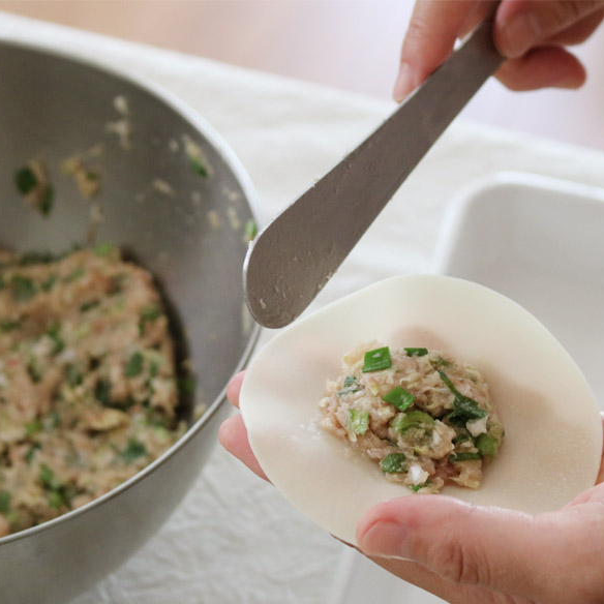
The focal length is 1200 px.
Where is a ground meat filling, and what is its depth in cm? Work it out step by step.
Location: (415, 415)
Edges: (330, 380), (495, 452)
Apparent size = √((495 − 330)² + (452 − 380)²) = 180 px
Physical size ≈ 4.6 cm
Depth = focal length × physical size ÷ apparent size = 1200 × 4.6 ÷ 180 = 30.7 cm
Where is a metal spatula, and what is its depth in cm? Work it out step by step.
Location: (358, 189)
Edges: (250, 311), (490, 22)
Apparent size = √((490 − 250)² + (311 − 22)²) = 376 px
Physical size ≈ 9.6 cm
Depth = focal length × physical size ÷ apparent size = 1200 × 9.6 ÷ 376 = 30.6 cm
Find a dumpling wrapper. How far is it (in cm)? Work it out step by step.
Location: (435, 325)
Edges: (240, 399), (594, 399)
Apparent size = 594 − 240 = 354 px
Physical size ≈ 9.5 cm
Depth = focal length × physical size ÷ apparent size = 1200 × 9.5 ÷ 354 = 32.2 cm
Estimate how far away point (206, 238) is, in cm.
42.1
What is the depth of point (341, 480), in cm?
30.4
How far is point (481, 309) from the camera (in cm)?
33.2
